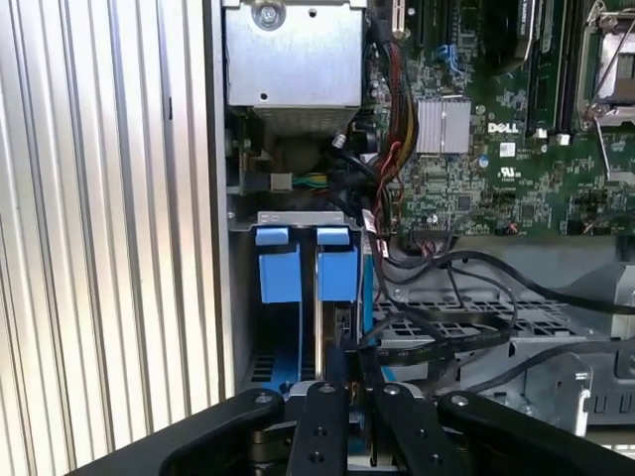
which is nearer, the spot at pixel (242, 60) or the seated disk at (336, 298)
=> The spot at pixel (242, 60) is the nearer one.
Pick the nearer of the spot at pixel (272, 403) and the spot at pixel (426, 22).
=> The spot at pixel (272, 403) is closest.
For this image, determine the depth of the spot at pixel (476, 313). In centimeters, please.
=> Roughly 31.5 centimetres.
What is the Euclidean distance between the seated disk at (336, 298) and the spot at pixel (525, 20)? In centimeters, please.
=> 22.0 centimetres
Which has the larger distance to the camera, the spot at pixel (589, 61) or the spot at pixel (525, 20)?
=> It would be the spot at pixel (589, 61).
What's the camera depth reading for the spot at pixel (303, 410)? In centimeters, please.
=> Depth: 9.5 centimetres.
Q: distance between the spot at pixel (589, 61) and the spot at pixel (426, 22)? In centimeters, please.
=> Close to 14.4 centimetres.
